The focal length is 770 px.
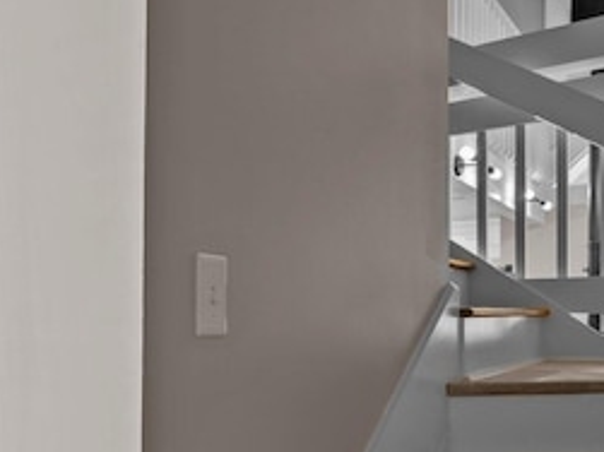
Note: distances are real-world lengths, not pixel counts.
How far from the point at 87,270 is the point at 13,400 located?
269mm

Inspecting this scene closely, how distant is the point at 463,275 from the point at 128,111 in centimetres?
183

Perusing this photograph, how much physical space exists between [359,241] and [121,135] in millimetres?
652

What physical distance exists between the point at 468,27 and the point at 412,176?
10.0 ft

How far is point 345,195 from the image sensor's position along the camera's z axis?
152cm

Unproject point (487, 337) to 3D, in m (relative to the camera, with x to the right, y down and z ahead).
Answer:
(0.49, 0.32, 2.28)

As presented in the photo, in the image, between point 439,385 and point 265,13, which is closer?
point 265,13

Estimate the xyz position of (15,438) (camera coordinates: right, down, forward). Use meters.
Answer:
(-0.44, 0.33, 1.12)

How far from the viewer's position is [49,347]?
109 centimetres

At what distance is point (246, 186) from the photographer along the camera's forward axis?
1208 mm

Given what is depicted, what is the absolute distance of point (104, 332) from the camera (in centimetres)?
102

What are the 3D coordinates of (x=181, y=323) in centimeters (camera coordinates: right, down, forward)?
(-16, 13, 104)

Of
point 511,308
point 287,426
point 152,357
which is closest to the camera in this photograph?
point 152,357

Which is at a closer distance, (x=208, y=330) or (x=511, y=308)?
(x=208, y=330)

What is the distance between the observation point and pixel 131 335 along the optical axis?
0.99m

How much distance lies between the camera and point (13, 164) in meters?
1.18

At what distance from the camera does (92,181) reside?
42.0 inches

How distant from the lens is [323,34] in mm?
1478

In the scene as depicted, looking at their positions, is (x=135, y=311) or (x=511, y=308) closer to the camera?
(x=135, y=311)

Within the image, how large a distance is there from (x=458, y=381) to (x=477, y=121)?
128 centimetres

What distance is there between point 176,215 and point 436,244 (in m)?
1.05

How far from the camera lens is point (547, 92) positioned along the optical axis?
275cm

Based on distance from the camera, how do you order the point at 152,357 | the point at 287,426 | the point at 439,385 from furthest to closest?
1. the point at 439,385
2. the point at 287,426
3. the point at 152,357
